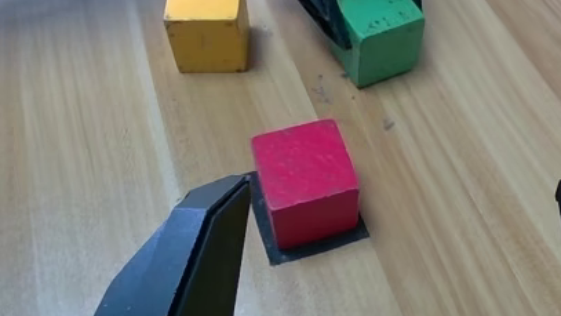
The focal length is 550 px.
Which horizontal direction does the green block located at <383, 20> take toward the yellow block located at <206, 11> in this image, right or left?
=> Left.
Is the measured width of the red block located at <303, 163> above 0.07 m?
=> No.
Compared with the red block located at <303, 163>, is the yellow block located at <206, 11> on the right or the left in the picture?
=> Left.
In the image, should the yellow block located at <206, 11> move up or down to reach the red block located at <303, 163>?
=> Down.
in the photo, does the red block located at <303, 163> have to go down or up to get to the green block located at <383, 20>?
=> Up.
